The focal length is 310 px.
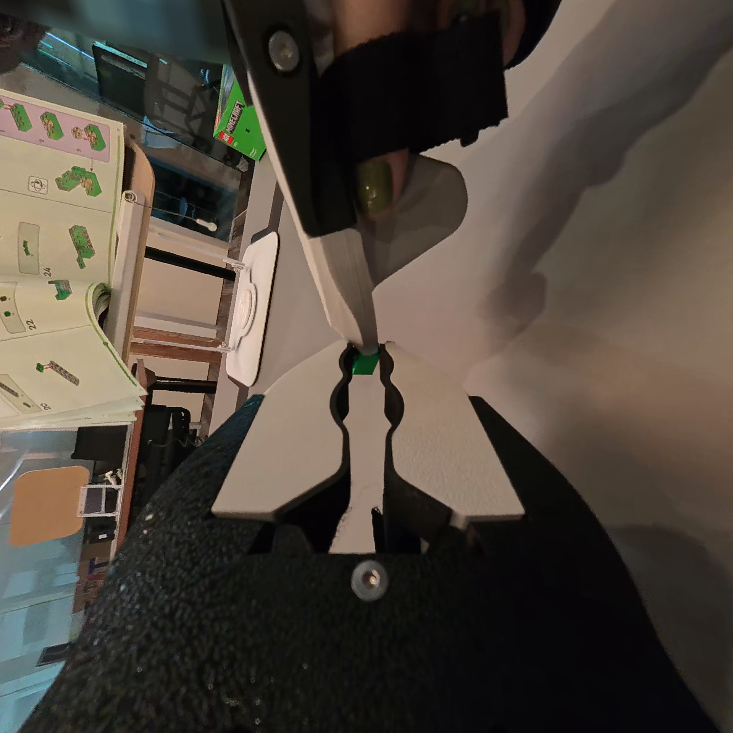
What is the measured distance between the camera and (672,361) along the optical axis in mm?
109

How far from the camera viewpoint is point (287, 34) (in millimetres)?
64

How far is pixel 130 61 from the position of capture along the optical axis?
3562 millimetres

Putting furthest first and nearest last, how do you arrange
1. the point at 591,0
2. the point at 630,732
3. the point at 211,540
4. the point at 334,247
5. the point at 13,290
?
the point at 13,290
the point at 591,0
the point at 334,247
the point at 211,540
the point at 630,732

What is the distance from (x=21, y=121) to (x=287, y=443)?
511mm

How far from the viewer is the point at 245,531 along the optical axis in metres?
0.060

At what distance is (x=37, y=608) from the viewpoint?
3.133 meters

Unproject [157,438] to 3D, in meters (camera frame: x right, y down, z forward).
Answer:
(-1.042, 0.358, 1.531)

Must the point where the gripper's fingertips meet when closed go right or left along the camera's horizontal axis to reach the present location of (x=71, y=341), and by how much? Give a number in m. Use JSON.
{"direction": "left", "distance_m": 0.309}

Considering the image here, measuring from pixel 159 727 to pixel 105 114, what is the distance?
501.6cm

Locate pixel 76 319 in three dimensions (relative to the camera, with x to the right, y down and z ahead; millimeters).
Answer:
(-297, -48, 315)

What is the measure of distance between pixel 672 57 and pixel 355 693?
21.5 centimetres

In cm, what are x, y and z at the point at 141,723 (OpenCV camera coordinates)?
(-2.7, 4.3, 3.7)

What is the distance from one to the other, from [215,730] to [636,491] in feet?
0.455

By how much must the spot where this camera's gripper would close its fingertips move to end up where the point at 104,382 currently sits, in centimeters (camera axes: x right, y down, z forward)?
(-30.1, 2.8, 20.8)

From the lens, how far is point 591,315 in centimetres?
13.0

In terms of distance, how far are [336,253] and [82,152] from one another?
0.450m

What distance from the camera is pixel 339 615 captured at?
0.150ft

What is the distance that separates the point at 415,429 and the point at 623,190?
0.443ft

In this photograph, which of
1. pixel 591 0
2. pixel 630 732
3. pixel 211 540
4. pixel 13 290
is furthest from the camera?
pixel 13 290

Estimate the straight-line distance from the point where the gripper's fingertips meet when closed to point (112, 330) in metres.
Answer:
0.375

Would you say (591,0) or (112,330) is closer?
(591,0)

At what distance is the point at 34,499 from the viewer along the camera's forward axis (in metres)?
1.362

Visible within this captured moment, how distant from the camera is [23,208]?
0.334 m

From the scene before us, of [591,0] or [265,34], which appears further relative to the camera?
[591,0]

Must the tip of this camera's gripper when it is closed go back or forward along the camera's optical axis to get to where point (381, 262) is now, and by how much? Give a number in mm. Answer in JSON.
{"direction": "back", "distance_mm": 39}

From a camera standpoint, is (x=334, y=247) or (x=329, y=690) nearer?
(x=329, y=690)
